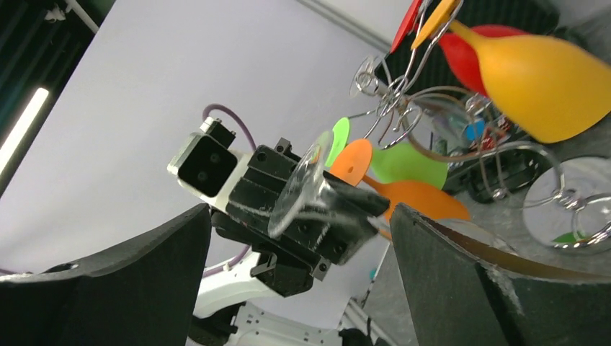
depth of the surface at column 242, row 15
Use a full sentence.
The surface at column 242, row 15 appears at a camera distance of 85.7 centimetres.
depth of the surface at column 449, row 186
Use a full sentence.
The surface at column 449, row 186 appears at a camera distance of 66.7 centimetres.
depth of the surface at column 382, row 101
Use a full sentence.
The surface at column 382, row 101 appears at a camera distance of 37.4 centimetres.
depth of the surface at column 242, row 166
Use a full sentence.
The surface at column 242, row 166 appears at a camera distance of 25.9 centimetres.
depth of the surface at column 50, row 44
Use a full sentence.
The surface at column 50, row 44 appears at a camera distance of 202.5 centimetres.
depth of the surface at column 258, row 114
Use a full sentence.
The surface at column 258, row 114 appears at a camera distance of 86.1 centimetres.
